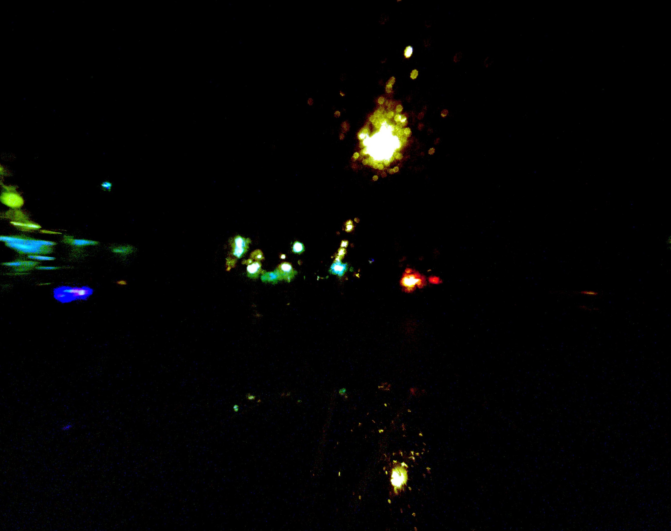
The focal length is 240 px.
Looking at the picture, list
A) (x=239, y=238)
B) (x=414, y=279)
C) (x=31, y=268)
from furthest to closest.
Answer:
(x=239, y=238) > (x=414, y=279) > (x=31, y=268)

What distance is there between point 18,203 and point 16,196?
3.45 ft

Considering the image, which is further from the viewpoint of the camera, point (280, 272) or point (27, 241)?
point (280, 272)

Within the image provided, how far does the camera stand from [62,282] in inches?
178

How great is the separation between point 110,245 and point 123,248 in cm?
43

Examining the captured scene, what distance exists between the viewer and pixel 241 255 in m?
17.3

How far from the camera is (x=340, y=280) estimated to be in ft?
99.1

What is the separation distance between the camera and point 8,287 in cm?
377

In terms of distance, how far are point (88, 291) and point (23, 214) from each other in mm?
2133

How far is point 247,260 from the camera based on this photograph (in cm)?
1744

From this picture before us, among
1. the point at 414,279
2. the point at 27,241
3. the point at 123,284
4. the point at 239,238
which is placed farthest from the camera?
the point at 239,238

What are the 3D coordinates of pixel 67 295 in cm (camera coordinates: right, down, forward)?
(-531, 55, 465)

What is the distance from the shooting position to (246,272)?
70.6 feet

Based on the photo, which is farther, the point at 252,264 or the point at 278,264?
the point at 278,264

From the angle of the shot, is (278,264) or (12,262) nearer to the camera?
(12,262)

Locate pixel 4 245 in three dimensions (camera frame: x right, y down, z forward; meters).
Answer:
(-5.13, -0.34, 3.64)

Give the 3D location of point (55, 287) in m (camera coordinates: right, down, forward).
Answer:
(-5.07, 0.35, 4.24)

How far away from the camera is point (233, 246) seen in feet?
70.1

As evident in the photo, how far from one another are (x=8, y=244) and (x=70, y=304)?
57.7 inches

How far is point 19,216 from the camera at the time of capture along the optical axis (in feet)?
11.3

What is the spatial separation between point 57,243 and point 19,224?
0.81 m

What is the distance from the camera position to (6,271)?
371 centimetres

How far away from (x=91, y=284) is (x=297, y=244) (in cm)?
2017
